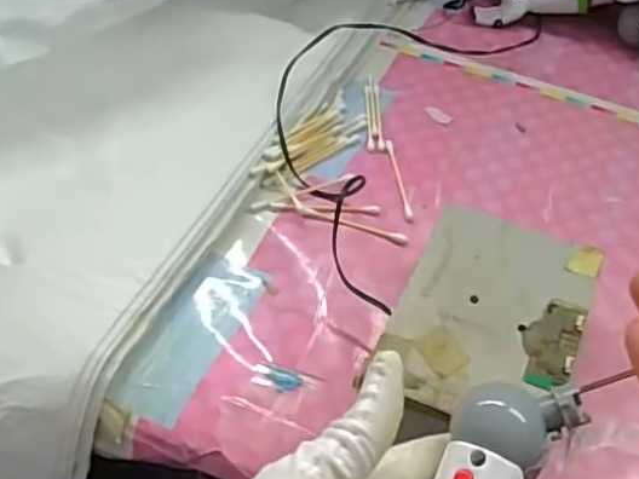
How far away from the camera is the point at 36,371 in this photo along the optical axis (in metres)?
0.39

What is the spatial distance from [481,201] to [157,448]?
9.80 inches

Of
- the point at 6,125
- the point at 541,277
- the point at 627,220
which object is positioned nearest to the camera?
the point at 541,277

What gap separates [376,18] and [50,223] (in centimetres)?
30.0

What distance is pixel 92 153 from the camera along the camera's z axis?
495 mm

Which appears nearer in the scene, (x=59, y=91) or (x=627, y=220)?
(x=627, y=220)

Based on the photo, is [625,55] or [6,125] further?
[625,55]

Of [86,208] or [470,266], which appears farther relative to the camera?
[86,208]

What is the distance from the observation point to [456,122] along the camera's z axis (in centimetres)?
51.3

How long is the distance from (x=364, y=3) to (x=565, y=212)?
249 mm

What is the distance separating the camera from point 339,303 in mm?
418

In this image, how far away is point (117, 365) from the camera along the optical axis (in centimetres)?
39.7

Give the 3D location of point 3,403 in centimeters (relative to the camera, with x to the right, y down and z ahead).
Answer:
(-16.5, 8.6, 39.1)

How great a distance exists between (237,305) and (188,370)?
0.154 feet

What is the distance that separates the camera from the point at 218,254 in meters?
0.45

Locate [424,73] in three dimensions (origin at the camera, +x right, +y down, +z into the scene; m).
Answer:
(0.083, -0.131, 0.555)

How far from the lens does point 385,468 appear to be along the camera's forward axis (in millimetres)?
260

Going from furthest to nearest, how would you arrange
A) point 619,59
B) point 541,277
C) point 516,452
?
point 619,59 > point 541,277 > point 516,452

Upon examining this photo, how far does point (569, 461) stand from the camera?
35.7 centimetres

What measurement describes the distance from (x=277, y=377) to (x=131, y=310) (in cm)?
9.0

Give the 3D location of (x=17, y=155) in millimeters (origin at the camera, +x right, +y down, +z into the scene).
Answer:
(-196, -55, 491)

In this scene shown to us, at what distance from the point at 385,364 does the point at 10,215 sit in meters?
0.31

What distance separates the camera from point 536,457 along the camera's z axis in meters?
0.26
